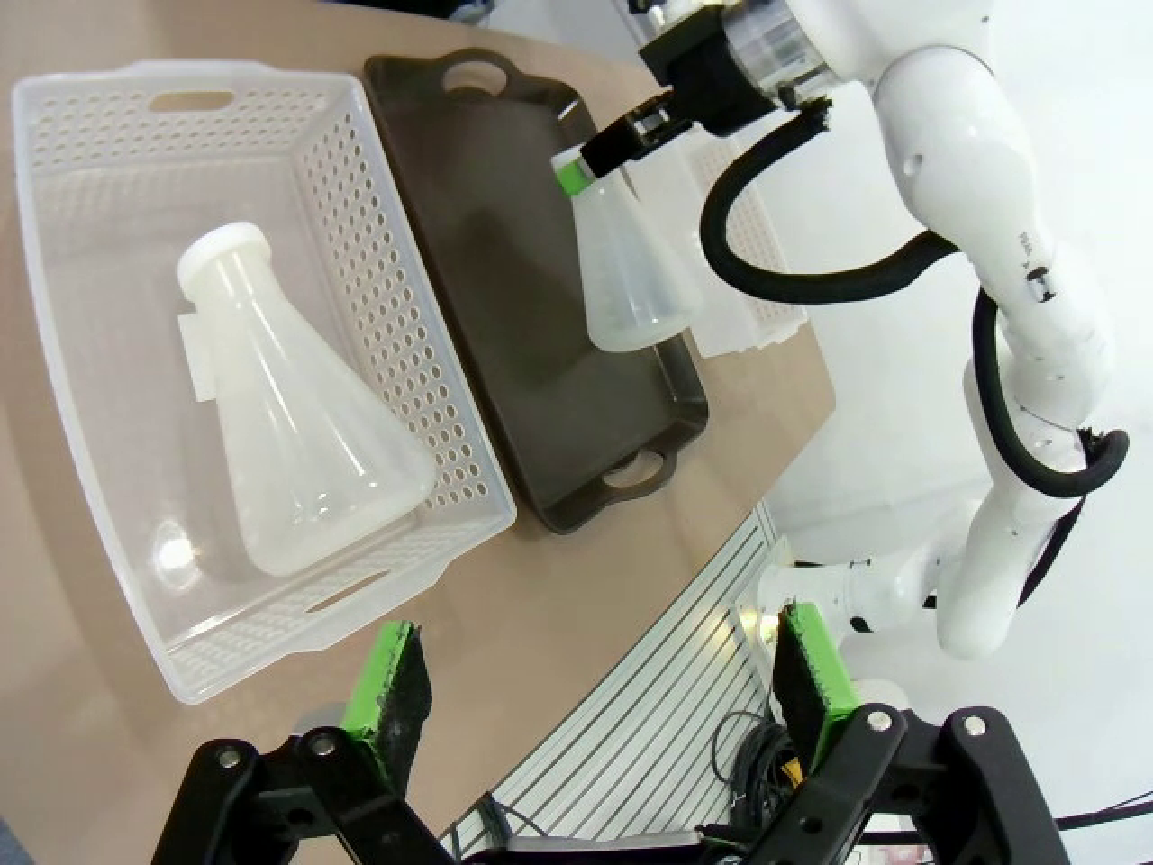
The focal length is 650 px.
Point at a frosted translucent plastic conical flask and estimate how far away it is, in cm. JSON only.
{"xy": [642, 301], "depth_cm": 47.7}
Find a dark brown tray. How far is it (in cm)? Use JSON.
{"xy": [573, 409], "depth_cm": 53.8}
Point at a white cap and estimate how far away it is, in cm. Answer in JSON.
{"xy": [235, 235], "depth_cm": 28.4}
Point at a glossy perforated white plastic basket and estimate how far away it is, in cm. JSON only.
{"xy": [141, 157], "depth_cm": 28.9}
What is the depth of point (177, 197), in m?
0.313
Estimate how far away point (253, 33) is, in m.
0.363
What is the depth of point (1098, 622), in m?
1.190
